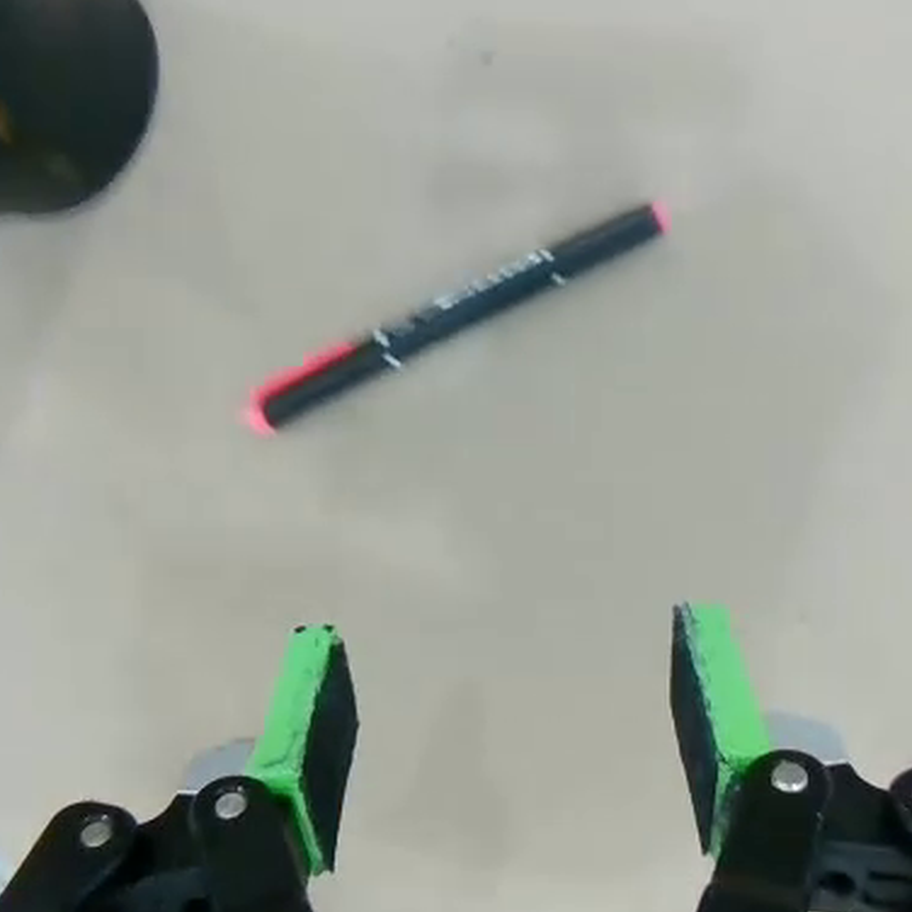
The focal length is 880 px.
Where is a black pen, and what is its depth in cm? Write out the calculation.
Pixel: (454, 314)
Opposite edges: (249, 414), (662, 215)
Apparent size = sqrt((662 - 249)^2 + (414 - 215)^2) = 458 px
True size ≈ 13.2 cm
Depth = focal length * true size / apparent size = 880 * 13.2 / 458 = 25.4 cm
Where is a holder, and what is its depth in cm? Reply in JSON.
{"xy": [61, 76], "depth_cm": 18.0}
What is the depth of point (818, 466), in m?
0.256
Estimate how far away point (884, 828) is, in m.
0.092
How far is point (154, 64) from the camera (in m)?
0.224
